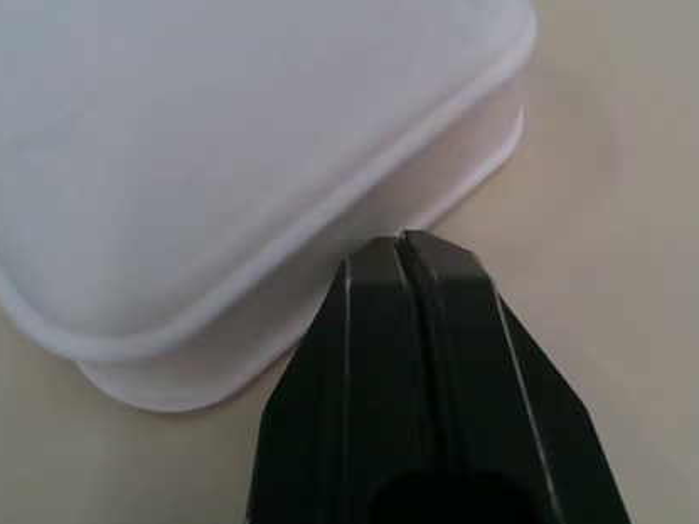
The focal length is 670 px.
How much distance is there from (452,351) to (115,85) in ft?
0.21

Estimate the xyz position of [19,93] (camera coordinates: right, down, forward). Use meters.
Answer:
(-0.050, -0.026, 0.099)

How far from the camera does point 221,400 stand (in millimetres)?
99

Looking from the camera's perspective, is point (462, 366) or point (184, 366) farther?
point (184, 366)

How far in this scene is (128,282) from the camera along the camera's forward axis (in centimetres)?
8.0

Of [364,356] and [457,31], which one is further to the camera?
[457,31]

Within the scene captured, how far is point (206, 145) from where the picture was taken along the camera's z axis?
0.09m

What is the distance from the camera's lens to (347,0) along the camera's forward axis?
0.10m

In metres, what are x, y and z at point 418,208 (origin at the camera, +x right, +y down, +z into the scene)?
(0.011, -0.008, 0.101)

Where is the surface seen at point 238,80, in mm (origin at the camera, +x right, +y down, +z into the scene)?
(-16, -26, 92)

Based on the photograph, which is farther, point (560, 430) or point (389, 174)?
point (389, 174)

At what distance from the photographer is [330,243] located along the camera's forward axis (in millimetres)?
89

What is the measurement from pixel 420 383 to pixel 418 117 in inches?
1.50

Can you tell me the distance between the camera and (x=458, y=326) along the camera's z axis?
6.7cm

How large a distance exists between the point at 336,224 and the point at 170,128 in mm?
26

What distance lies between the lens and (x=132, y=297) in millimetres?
79

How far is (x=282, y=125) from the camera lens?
8.7 cm

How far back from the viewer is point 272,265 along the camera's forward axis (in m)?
0.08

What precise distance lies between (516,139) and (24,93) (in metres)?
0.08

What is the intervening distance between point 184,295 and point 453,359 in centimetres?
3.4
